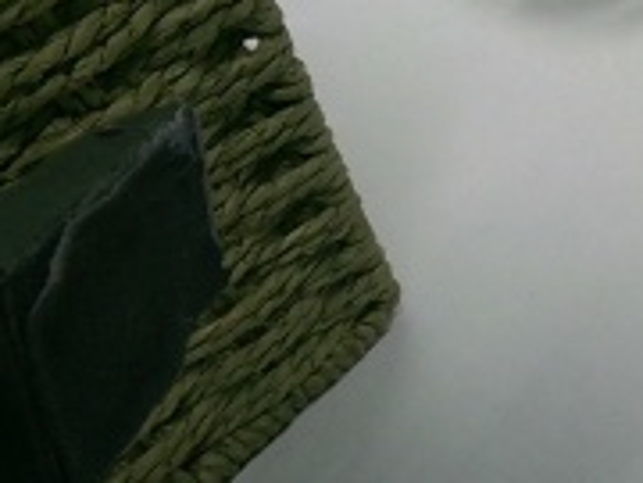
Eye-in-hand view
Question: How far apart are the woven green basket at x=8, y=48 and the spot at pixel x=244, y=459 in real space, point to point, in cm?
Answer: Straight line: 9.0 centimeters.

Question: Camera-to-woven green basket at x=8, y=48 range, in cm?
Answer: Roughly 10.1 centimeters.

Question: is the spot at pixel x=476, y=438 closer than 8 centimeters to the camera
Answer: nope

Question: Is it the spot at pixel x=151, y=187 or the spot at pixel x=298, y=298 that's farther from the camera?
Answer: It would be the spot at pixel x=298, y=298.

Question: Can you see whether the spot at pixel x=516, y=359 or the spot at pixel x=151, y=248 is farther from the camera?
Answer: The spot at pixel x=516, y=359 is more distant.

